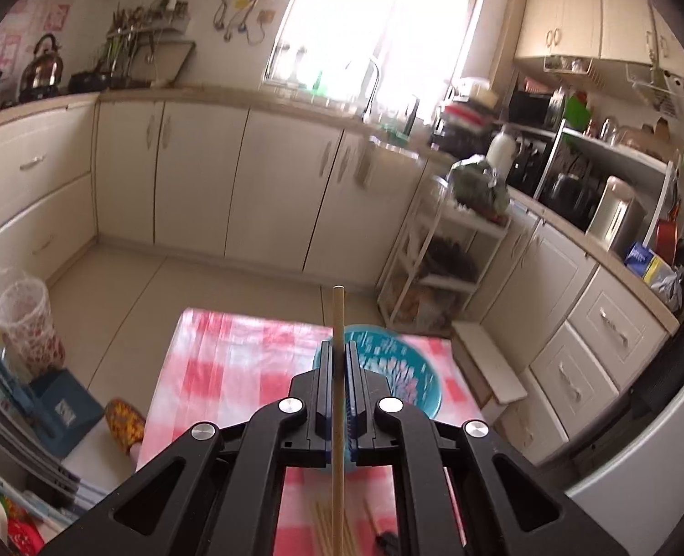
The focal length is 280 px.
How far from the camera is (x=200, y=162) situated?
0.943m

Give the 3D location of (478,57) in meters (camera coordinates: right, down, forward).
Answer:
(0.863, -1.370, 1.188)

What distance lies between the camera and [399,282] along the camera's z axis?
1178 mm

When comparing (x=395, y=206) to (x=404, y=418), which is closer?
(x=404, y=418)

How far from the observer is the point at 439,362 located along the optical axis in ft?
1.680

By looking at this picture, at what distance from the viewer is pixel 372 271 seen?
132.1 cm

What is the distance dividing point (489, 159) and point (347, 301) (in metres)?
0.985

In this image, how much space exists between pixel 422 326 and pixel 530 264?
1.742 feet

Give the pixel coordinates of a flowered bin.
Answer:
(26, 319)

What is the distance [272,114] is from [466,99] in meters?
1.015

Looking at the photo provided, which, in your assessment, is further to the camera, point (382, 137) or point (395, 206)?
point (395, 206)

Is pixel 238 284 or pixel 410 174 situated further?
pixel 238 284

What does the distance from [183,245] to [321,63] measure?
48.37 inches

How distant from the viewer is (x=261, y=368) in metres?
0.387

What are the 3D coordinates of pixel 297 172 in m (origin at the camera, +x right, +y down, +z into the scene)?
(-0.170, -0.410, 1.026)

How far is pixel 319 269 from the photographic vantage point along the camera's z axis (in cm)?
129.0

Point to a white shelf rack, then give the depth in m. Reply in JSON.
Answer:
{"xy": [449, 283], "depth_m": 1.084}

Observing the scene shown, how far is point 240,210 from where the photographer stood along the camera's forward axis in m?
1.082

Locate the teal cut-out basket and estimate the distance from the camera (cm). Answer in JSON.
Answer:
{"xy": [404, 369], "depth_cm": 29.2}

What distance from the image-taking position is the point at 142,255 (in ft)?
3.638
